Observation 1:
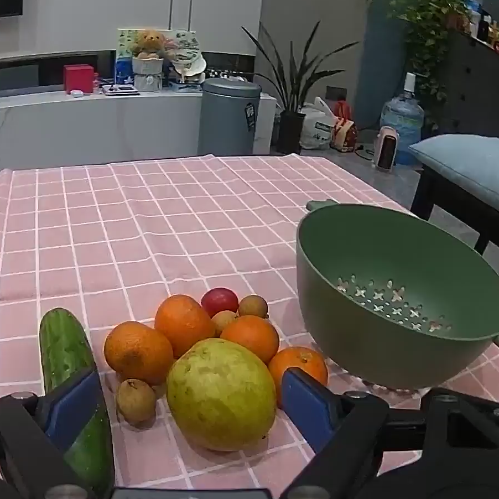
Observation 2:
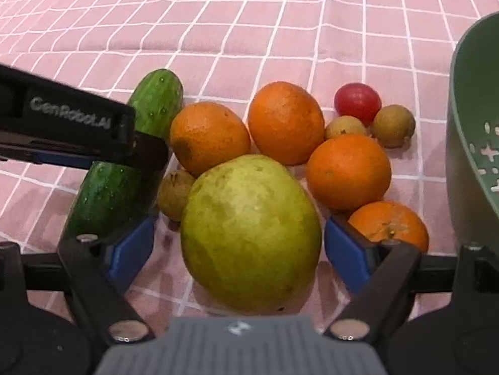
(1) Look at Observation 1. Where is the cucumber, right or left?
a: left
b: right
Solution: a
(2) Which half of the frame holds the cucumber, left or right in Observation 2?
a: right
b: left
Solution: b
